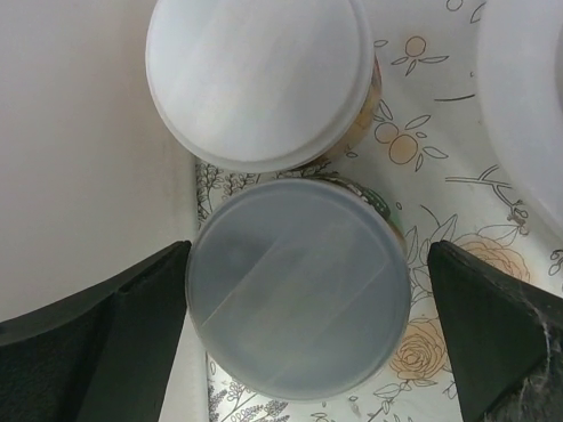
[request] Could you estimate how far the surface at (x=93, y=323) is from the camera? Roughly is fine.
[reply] 90 mm
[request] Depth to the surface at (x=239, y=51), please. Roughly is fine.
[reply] 123 mm
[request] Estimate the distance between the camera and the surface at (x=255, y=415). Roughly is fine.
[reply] 219 mm
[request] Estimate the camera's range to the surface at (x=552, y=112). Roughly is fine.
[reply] 76 mm
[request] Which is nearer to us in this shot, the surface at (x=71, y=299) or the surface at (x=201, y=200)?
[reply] the surface at (x=71, y=299)
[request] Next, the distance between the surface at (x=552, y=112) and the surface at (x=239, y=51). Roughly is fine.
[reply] 80 mm
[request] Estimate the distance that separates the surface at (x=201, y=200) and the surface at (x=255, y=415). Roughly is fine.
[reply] 107 mm
